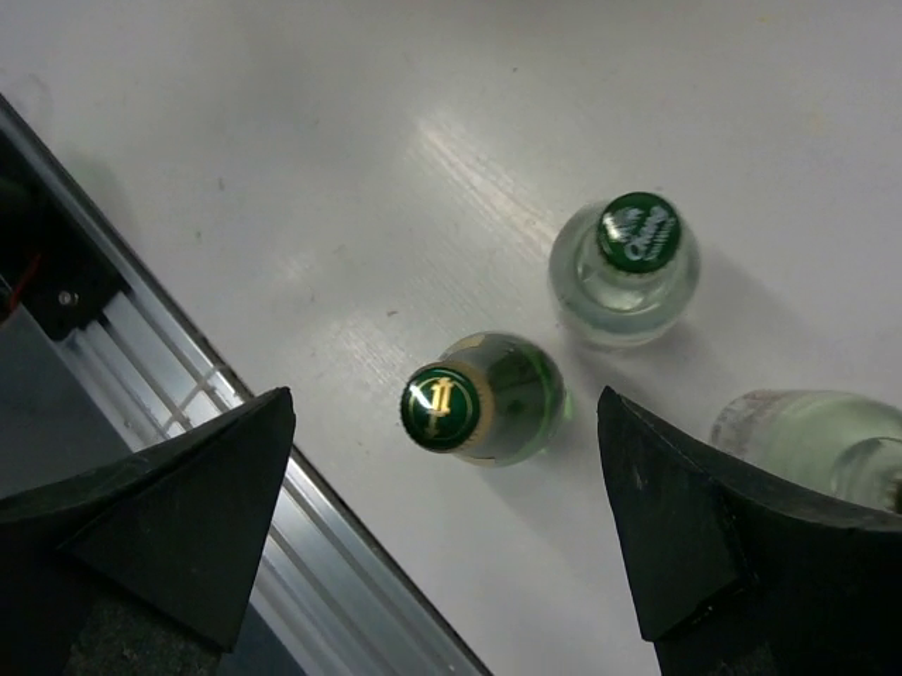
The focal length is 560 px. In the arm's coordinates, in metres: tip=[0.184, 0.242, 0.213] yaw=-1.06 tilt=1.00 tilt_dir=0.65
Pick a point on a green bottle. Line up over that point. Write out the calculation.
Green bottle: at (484, 404)
Going straight down, the gripper lands at: (456, 402)
Error right in the picture ≈ 0.008 m
Error up in the picture ≈ -0.001 m
Picture right, in the arm's axes = (cos(yaw), sin(yaw)) = (cos(-1.06), sin(-1.06)) = (0.489, -0.872)
Picture up, in the arm's axes = (-sin(yaw), cos(yaw)) = (0.872, 0.489)
Move = error right * picture right + error up * picture up = 0.008 * (0.489, -0.872) + (-0.001) * (0.872, 0.489) = (0.003, -0.007) m
Goal = tip + move = (0.184, 0.242) + (0.003, -0.007) = (0.187, 0.235) m
Length of the move = sqrt(0.003^2 + (-0.007)^2) = 0.008 m
Lined up before moving (within 0.02 m)? 0.008 < 0.02, so yes
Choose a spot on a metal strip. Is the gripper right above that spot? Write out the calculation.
Metal strip: at (333, 597)
Going straight down, the gripper lands at: (456, 402)
Error right in the picture ≈ -0.130 m
Error up in the picture ≈ -0.129 m
Picture right, in the arm's axes = (cos(yaw), sin(yaw)) = (cos(-1.06), sin(-1.06)) = (0.489, -0.872)
Picture up, in the arm's axes = (-sin(yaw), cos(yaw)) = (0.872, 0.489)
Move = error right * picture right + error up * picture up = -0.130 * (0.489, -0.872) + (-0.129) * (0.872, 0.489) = (-0.176, 0.050) m
Goal = tip + move = (0.184, 0.242) + (-0.176, 0.050) = (0.008, 0.292) m
Length of the move = sqrt((-0.176)^2 + 0.050^2) = 0.183 m
Lined up (within 0.02 m)? 0.183 >= 0.02, so no
